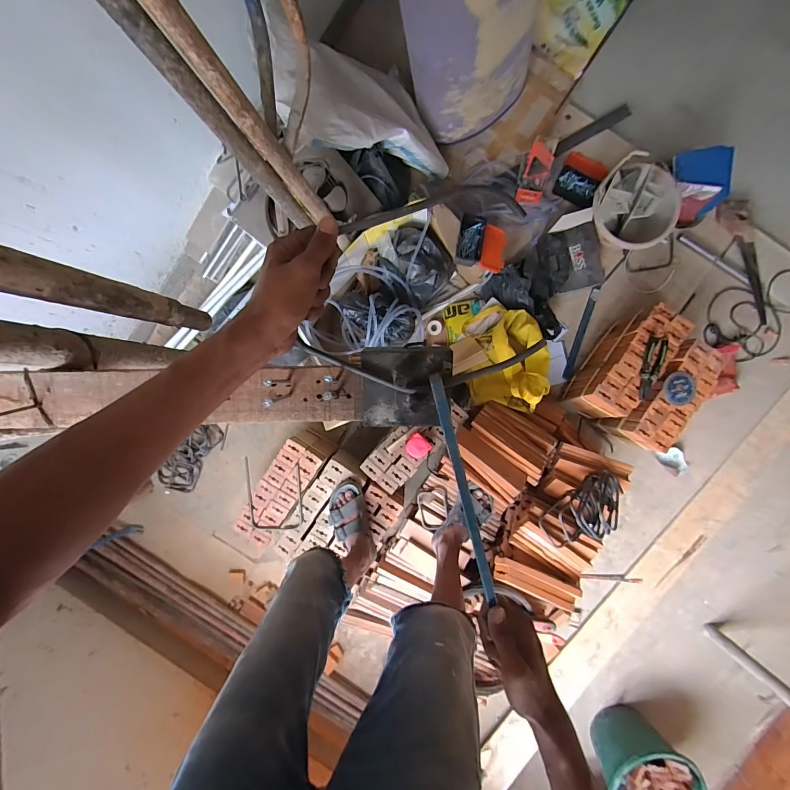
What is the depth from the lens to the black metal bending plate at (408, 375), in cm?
36.6
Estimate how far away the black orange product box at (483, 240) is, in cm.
113.3
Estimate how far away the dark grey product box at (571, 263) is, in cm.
123.3
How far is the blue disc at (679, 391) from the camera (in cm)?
106.6
